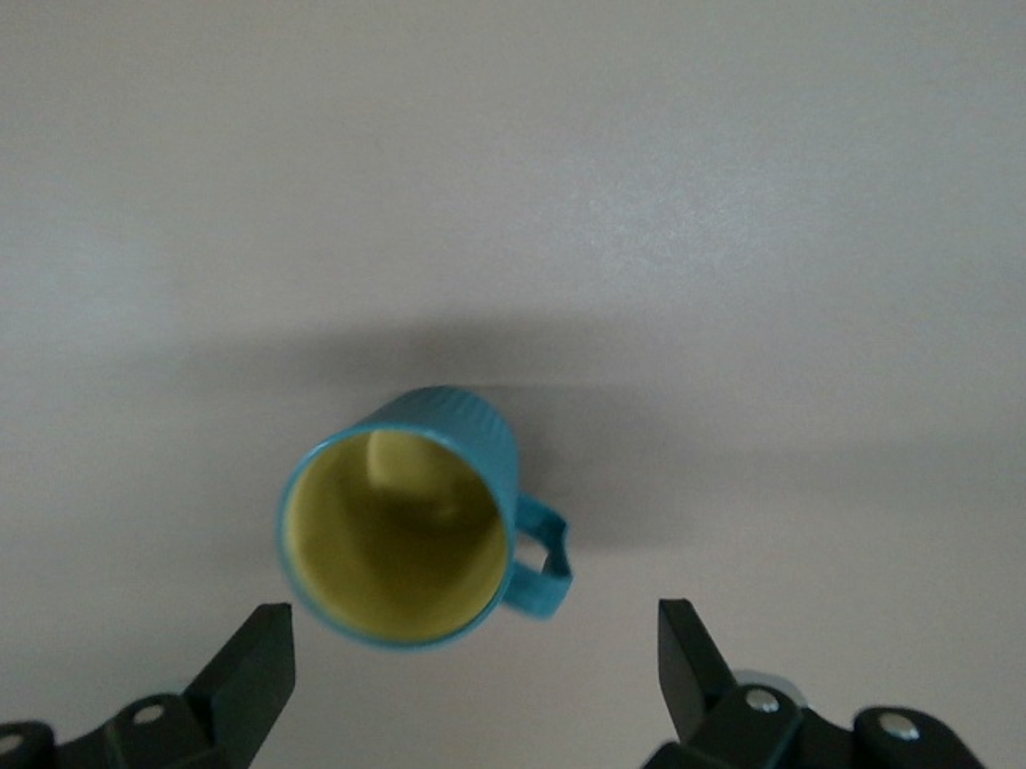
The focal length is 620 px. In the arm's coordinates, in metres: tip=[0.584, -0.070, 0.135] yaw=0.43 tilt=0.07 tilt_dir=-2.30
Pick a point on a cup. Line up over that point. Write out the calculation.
Cup: at (404, 513)
Spot straight below the gripper: (497, 524)
Gap right in the image ≈ -0.053 m
Gap up in the image ≈ -0.022 m
Image right, in the arm's axes = (cos(yaw), sin(yaw)) = (cos(0.43), sin(0.43)) = (0.909, 0.417)
Image up, in the arm's axes = (-sin(yaw), cos(yaw)) = (-0.417, 0.909)
Move = gap right × image right + gap up × image up = -0.053 × (0.909, 0.417) + (-0.022) × (-0.417, 0.909) = (-0.039, -0.042) m
Target = tip + move = (0.584, -0.070) + (-0.039, -0.042) = (0.545, -0.112) m
Distance to move = √((-0.039)² + (-0.042)²) = 0.057 m
Lined up before moving (within 0.02 m)? 0.057 ≥ 0.02, so no
